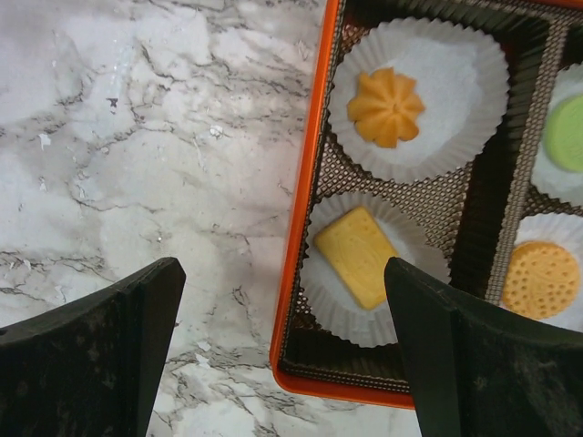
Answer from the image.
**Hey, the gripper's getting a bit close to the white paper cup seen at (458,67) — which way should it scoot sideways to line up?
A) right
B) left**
A

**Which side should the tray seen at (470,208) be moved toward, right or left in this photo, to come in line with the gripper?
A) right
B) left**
B

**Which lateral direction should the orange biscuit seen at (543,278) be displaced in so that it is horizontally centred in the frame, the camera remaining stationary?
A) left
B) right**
A

